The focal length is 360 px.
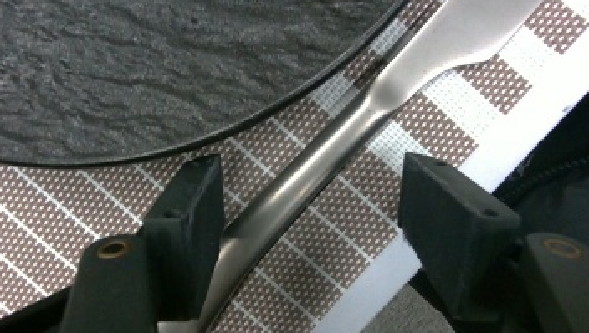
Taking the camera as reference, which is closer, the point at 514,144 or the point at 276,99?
the point at 276,99

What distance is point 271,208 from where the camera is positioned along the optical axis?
0.362 feet

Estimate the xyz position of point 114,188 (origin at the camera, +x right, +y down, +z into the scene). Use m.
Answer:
(-0.056, 0.007, 0.111)

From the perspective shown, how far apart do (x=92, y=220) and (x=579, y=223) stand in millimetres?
235

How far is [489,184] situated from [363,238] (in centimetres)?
4.2

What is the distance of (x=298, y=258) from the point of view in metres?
0.12

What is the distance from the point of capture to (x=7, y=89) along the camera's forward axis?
9.0 centimetres

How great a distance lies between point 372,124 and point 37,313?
0.09 m

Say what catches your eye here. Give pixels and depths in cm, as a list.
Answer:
- handle (322, 154): 10.9 cm

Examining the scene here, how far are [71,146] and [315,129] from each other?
0.07 meters

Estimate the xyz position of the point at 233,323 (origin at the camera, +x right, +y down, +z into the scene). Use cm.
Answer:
(-1.9, 5.0, 11.6)

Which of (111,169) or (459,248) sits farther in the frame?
(111,169)

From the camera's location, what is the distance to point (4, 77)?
9.1 centimetres

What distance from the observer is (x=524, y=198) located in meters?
0.22

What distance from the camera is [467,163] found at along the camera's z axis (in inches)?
4.41

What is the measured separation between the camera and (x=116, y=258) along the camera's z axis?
0.200 feet

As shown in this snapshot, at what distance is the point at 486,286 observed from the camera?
0.233 ft
